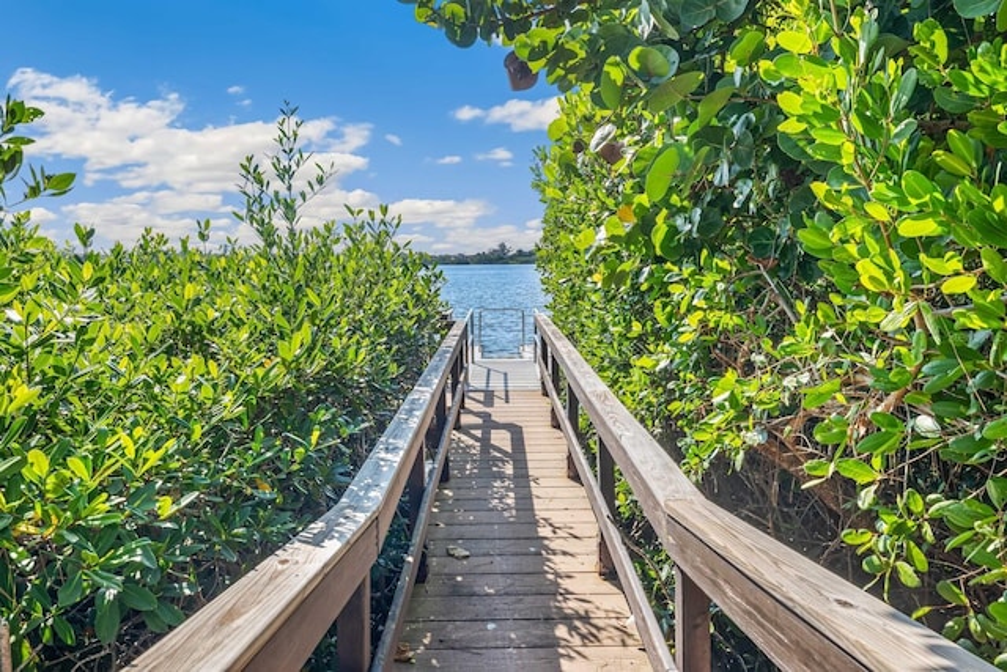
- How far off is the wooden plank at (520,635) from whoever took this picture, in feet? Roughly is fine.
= 12
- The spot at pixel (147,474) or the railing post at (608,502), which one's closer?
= spot at pixel (147,474)
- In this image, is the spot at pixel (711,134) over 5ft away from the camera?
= Yes.
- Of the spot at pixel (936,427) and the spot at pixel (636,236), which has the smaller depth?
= spot at pixel (936,427)
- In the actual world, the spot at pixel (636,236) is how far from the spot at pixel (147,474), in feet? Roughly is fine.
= 7
